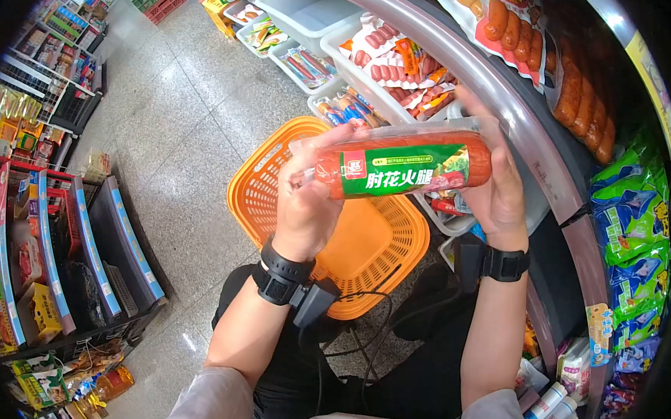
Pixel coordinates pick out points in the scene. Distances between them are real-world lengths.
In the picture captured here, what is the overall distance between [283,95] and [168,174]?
1.985 feet

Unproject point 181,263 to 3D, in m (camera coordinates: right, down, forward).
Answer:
(-0.635, 0.221, 0.809)

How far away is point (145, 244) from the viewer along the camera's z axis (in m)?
0.817

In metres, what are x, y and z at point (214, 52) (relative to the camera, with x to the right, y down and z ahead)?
(-0.606, -0.807, 0.889)

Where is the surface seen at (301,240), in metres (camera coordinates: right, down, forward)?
(-0.031, 0.028, 0.217)

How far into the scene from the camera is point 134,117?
90.2 centimetres

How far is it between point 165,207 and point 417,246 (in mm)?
978

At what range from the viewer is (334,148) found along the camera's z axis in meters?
0.181

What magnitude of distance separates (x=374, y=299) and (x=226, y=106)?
907 mm

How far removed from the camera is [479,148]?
0.509 ft

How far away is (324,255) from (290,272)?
54.3 cm

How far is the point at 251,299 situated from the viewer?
248 millimetres

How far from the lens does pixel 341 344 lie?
74.0cm

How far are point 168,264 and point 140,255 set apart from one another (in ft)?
0.457

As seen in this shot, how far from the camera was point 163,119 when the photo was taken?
0.878 metres

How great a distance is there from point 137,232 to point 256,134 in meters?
0.737

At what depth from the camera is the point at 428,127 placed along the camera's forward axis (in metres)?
0.180

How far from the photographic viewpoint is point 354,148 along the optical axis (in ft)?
0.579
